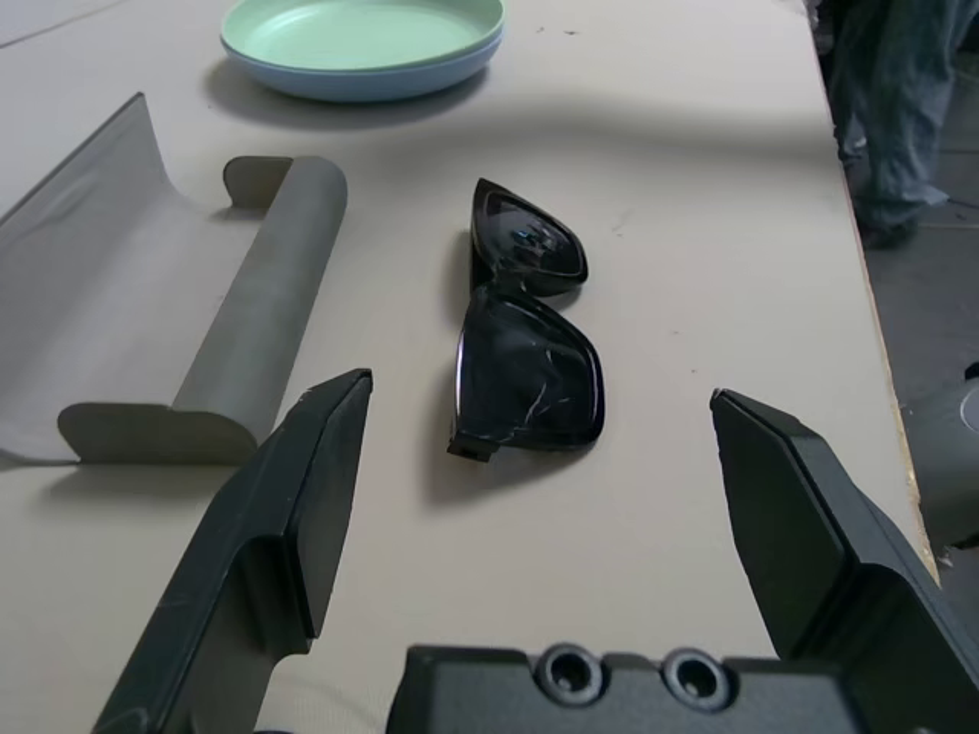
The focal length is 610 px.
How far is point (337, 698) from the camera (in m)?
0.14
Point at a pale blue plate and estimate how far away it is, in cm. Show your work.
Location: (355, 77)
Edges: (227, 51), (494, 51)
Size in the image = 494 - 227 = 267 px
Real size ≈ 16.4 cm
Distance = focal length · real size / size in the image = 610 · 16.4 / 267 = 37.5 cm
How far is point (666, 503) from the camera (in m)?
0.18
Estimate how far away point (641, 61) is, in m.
0.44
